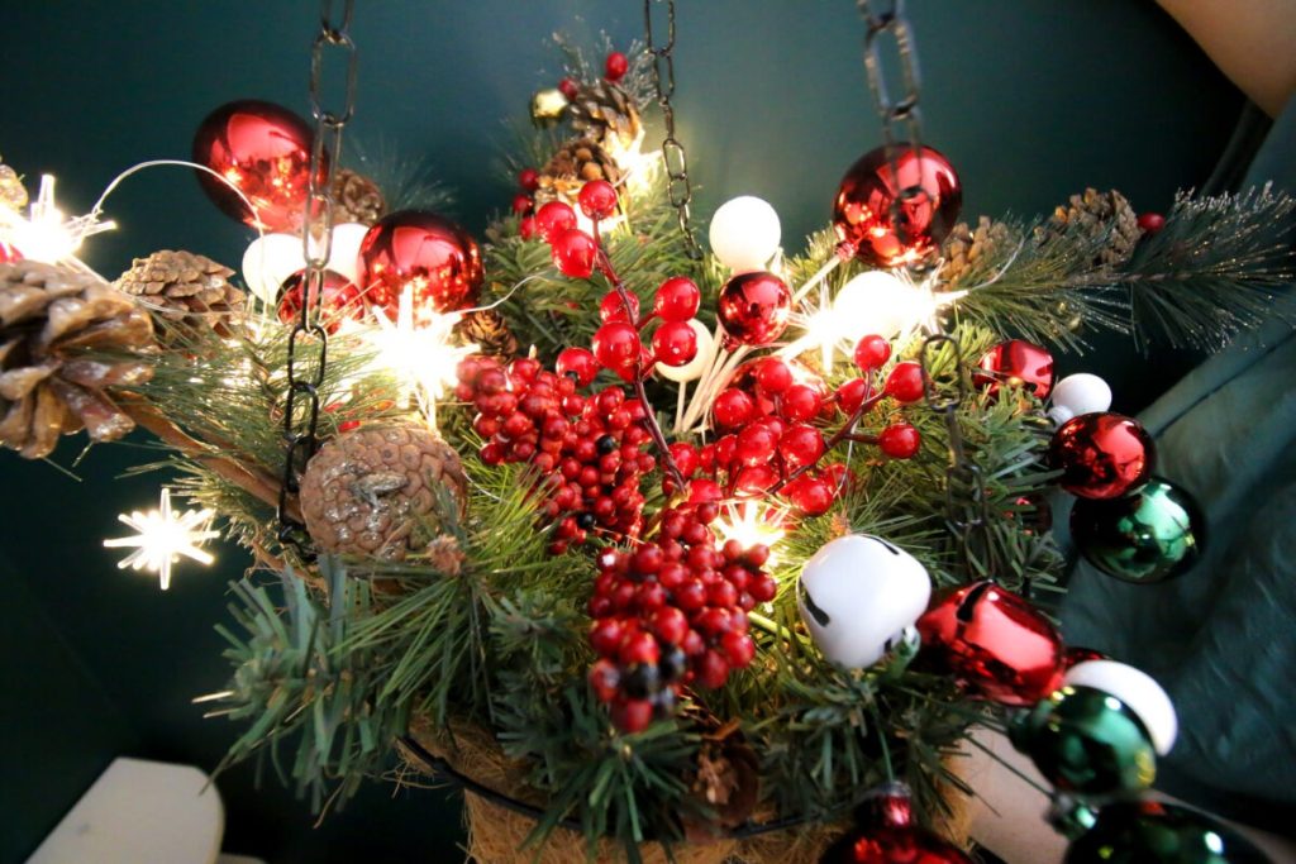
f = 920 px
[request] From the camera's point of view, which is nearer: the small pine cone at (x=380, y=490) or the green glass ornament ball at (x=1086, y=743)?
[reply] green glass ornament ball
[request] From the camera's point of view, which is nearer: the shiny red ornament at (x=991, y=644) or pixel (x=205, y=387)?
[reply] shiny red ornament at (x=991, y=644)
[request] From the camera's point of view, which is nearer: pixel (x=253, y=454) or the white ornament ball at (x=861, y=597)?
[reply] white ornament ball at (x=861, y=597)
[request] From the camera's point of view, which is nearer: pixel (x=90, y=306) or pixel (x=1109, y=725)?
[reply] pixel (x=1109, y=725)
